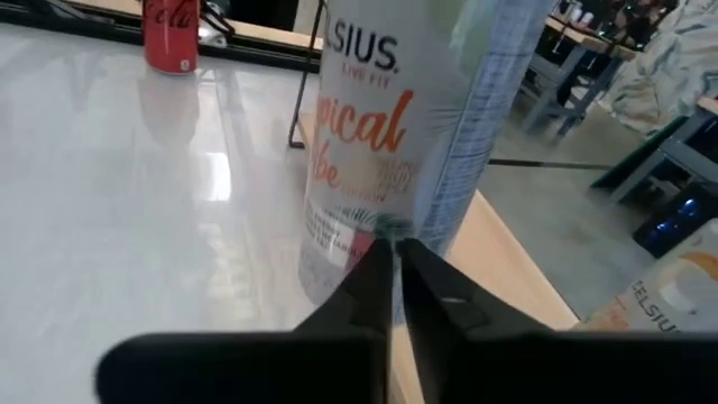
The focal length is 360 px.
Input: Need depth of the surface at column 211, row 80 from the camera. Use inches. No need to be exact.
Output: About 21 inches from the camera.
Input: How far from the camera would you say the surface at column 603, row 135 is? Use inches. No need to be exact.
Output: Its depth is about 148 inches.
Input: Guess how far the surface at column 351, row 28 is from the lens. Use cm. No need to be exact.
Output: Somewhere near 9 centimeters.
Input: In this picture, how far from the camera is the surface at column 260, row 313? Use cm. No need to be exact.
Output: 28 centimeters from the camera.
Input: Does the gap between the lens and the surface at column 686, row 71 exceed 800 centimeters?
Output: No
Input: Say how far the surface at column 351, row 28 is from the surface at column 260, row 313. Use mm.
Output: Around 247 millimeters, point to point.
